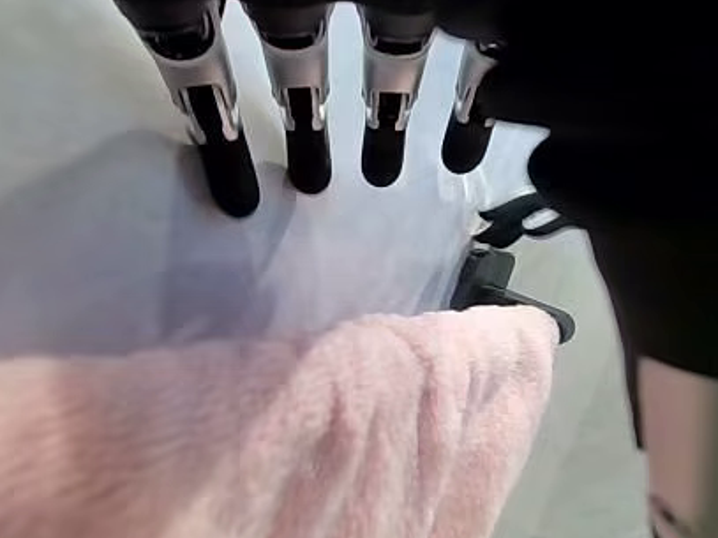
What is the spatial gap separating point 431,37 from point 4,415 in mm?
123

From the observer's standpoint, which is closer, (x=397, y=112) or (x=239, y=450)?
(x=239, y=450)

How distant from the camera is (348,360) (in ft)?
0.44

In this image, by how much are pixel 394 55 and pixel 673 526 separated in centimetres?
11.4

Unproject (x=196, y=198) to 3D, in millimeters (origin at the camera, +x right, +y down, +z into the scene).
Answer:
(-47, -21, 162)

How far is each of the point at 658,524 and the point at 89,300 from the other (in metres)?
0.14

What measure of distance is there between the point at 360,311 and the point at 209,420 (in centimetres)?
12.3

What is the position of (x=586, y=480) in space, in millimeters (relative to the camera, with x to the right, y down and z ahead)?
(334, 310, 804)

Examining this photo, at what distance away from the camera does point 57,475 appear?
101 mm

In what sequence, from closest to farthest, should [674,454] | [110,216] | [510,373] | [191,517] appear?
1. [674,454]
2. [191,517]
3. [110,216]
4. [510,373]

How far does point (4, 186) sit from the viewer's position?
12.4 cm

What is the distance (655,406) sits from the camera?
82 mm

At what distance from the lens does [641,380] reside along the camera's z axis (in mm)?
81

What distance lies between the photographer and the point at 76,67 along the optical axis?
12.8 cm

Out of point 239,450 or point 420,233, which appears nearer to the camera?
point 239,450

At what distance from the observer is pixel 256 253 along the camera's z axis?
7.28 inches

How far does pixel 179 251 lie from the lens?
0.16 m

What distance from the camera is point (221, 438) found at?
0.12m

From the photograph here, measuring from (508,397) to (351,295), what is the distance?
0.254 ft

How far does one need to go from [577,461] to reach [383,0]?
73.7 centimetres

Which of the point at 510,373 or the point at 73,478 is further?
the point at 510,373

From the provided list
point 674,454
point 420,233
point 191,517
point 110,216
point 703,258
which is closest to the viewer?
point 703,258

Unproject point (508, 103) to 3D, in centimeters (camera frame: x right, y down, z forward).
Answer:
(1.9, -2.1, 7.1)
